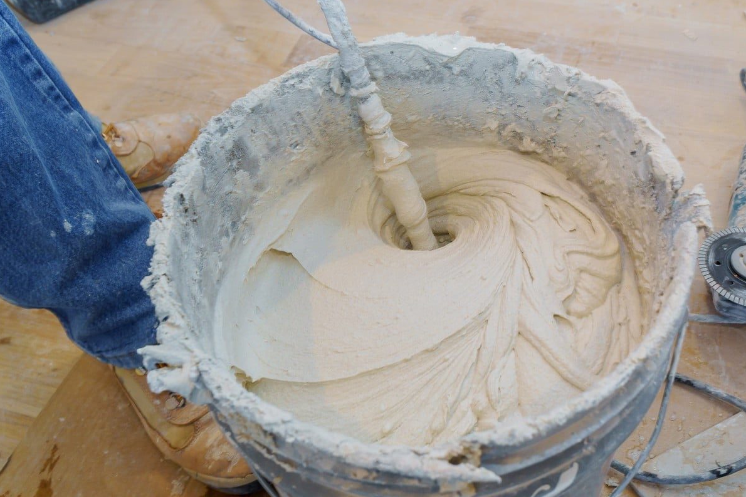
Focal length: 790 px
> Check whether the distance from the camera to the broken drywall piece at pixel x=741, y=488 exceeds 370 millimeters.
yes
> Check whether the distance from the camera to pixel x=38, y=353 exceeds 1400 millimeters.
no
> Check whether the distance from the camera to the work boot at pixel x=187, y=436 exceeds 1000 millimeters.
no
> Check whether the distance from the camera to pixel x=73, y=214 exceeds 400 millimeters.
yes
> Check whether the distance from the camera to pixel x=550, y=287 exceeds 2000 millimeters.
no
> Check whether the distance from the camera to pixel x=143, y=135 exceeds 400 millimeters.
yes
